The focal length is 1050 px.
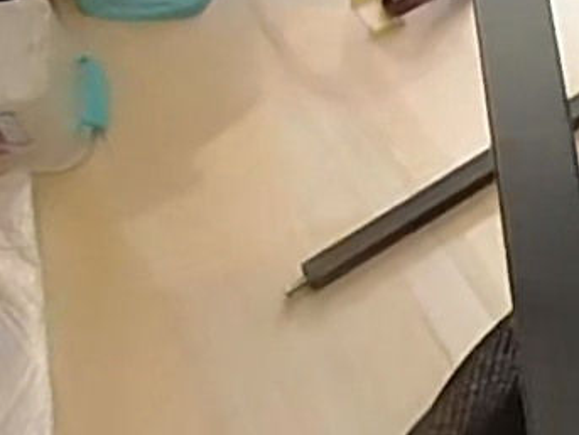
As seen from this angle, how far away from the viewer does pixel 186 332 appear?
0.830 metres

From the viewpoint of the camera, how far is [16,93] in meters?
0.834

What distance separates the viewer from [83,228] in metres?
0.883

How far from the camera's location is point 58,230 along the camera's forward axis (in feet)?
2.884

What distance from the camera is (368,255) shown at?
830 mm

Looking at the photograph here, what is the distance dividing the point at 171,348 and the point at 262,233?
120mm

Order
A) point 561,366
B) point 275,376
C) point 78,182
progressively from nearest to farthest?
point 561,366 → point 275,376 → point 78,182

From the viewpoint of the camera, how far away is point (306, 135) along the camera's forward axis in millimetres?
909

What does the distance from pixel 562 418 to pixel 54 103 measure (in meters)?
0.698

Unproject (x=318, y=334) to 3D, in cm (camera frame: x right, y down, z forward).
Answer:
(2.2, 9.0, 81.2)

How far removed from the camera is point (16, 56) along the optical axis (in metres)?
0.853

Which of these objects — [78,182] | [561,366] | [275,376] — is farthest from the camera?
[78,182]

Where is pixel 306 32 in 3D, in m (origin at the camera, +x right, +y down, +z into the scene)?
(0.016, -0.169, 0.959)

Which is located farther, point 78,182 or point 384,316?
point 78,182

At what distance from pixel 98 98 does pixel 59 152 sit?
57 mm

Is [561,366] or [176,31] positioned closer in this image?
[561,366]

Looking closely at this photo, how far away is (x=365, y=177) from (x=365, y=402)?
0.189 metres

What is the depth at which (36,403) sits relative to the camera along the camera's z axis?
2.656ft

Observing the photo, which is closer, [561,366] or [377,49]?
[561,366]

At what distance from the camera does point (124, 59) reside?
3.124 feet

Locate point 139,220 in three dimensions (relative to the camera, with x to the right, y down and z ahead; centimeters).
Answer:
(-12.4, 0.2, 88.3)

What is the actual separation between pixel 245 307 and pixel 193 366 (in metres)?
0.061

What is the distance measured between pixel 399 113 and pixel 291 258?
16.0cm
